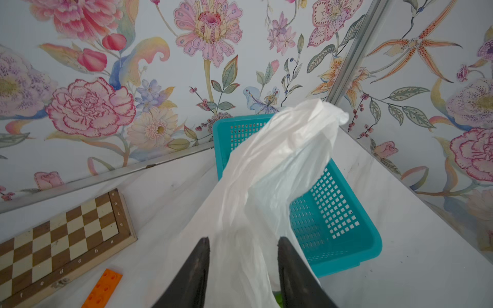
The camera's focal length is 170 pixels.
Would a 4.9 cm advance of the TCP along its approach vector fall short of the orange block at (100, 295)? yes
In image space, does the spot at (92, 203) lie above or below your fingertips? The spot at (92, 203) appears above the fingertips in the image.
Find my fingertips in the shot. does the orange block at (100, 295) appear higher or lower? The orange block at (100, 295) is lower in the shot.
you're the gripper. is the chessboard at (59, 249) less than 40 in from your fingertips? yes
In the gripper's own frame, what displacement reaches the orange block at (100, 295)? Go 9.6 in to the left, 10.0 in down and 4.0 in forward.
